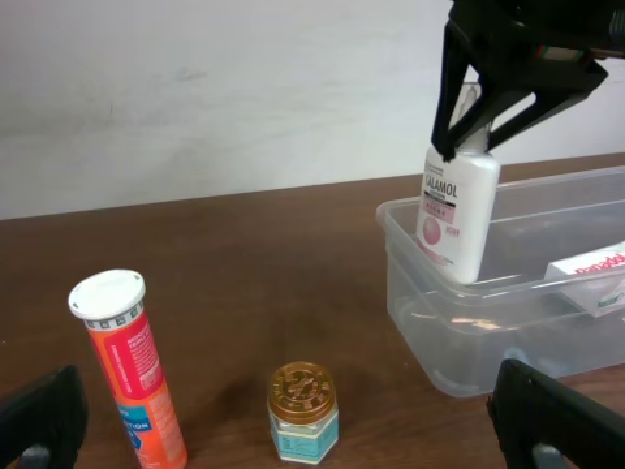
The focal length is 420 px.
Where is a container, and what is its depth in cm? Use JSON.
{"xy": [495, 319], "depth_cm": 26.0}
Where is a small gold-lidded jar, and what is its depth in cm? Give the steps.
Pixel: (301, 386)
Edges: (270, 412), (336, 412)
Size in pixels = 336 - 270 = 66 px
Physical size ~ 3.8 cm
Distance = focal length * physical size / size in pixels = 420 * 3.8 / 66 = 24.2 cm
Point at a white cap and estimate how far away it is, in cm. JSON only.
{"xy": [107, 293], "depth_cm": 19.7}
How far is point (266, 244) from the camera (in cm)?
49.5
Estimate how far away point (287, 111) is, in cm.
58.0
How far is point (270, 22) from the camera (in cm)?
52.5
